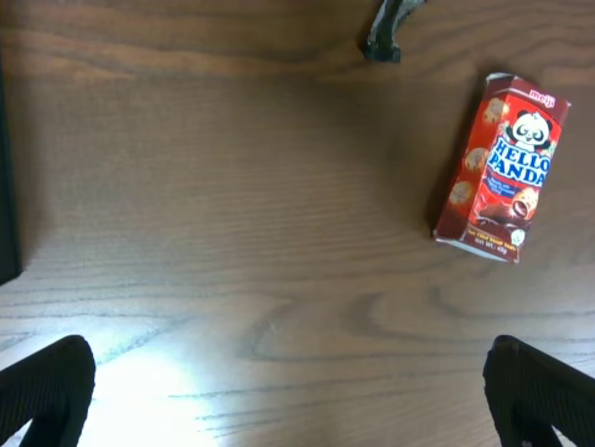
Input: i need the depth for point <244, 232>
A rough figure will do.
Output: Point <244, 232> lies at roughly 32 cm from the camera.
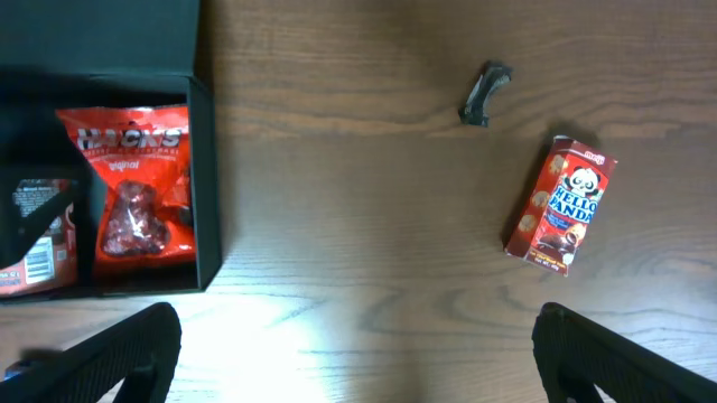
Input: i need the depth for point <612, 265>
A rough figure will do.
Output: Point <612, 265> lies at roughly 47 cm from the camera.
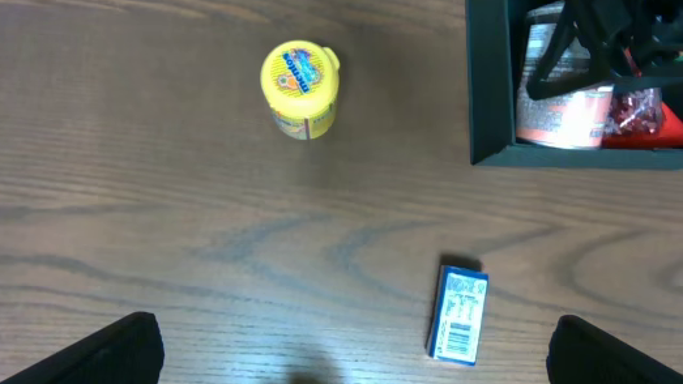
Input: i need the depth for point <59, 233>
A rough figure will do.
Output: Point <59, 233> lies at roughly 37 cm from the camera.
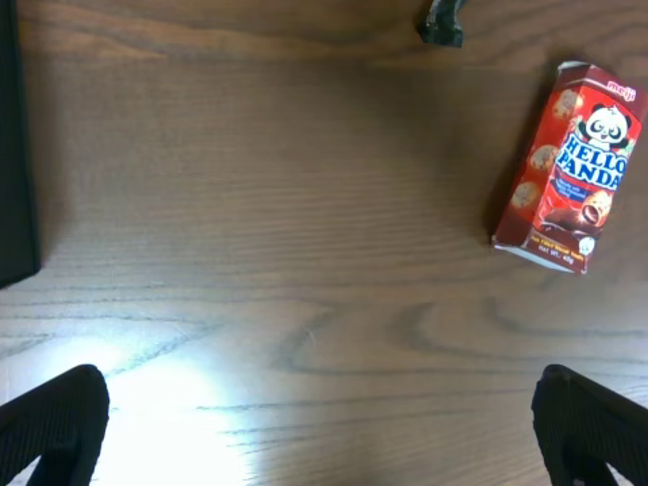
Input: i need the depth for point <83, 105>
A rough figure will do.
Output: Point <83, 105> lies at roughly 28 cm from the camera.
